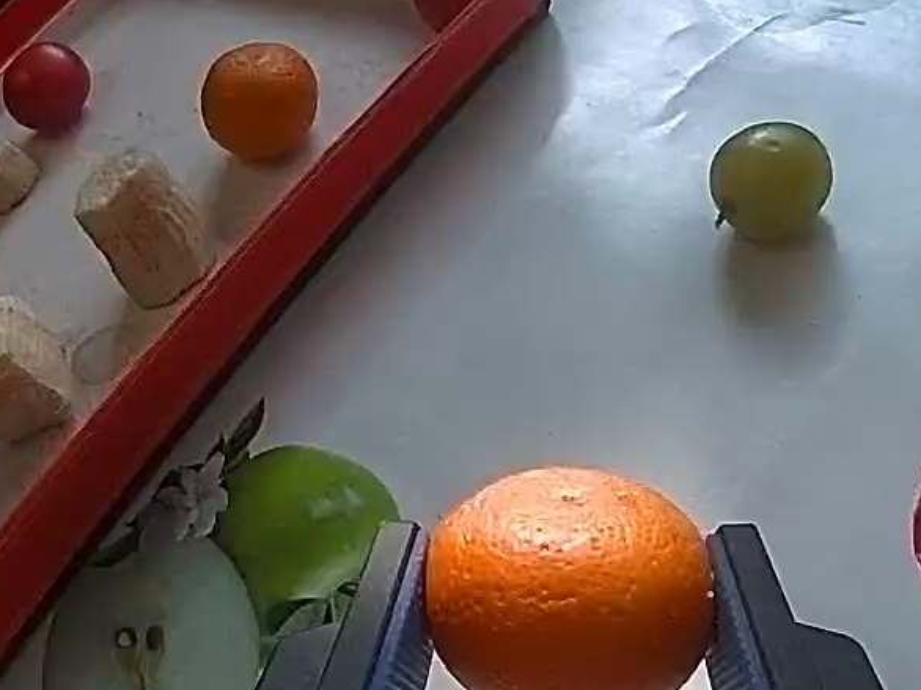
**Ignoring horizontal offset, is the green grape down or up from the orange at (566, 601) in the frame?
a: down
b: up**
b

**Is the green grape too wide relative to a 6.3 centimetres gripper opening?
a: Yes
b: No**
b

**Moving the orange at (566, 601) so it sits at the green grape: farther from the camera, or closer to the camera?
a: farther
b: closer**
a

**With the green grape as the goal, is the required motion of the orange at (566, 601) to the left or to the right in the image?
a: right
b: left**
a

